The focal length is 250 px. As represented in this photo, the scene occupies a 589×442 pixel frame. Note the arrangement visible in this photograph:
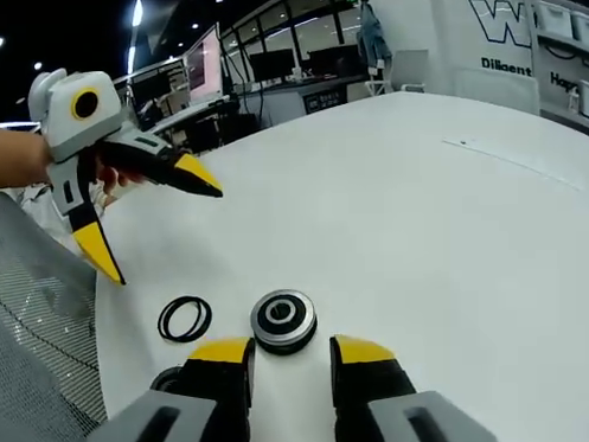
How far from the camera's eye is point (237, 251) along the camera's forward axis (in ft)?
0.795

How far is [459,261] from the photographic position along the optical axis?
17.3 centimetres

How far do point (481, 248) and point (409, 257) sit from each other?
7.2 cm

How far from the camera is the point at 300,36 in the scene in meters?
3.205

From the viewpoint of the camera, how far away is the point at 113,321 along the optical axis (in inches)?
7.26

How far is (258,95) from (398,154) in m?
2.245

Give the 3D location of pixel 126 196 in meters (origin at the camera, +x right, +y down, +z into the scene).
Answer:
(-0.389, -0.058, 0.488)

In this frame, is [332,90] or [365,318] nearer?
[365,318]

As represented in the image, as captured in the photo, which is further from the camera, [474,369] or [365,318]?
[365,318]

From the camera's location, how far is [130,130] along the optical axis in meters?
0.194

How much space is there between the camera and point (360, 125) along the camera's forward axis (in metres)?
0.540

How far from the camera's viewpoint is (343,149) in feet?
1.379

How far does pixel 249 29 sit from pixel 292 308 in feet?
16.477

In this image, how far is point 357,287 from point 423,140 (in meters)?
0.355

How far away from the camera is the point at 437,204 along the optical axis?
24.2 cm

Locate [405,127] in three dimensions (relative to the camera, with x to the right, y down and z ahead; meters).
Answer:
(0.242, -0.201, 0.480)

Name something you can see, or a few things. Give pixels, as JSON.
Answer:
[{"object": "loose black rubber ring", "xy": [184, 318]}]

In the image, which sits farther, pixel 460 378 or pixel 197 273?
pixel 197 273
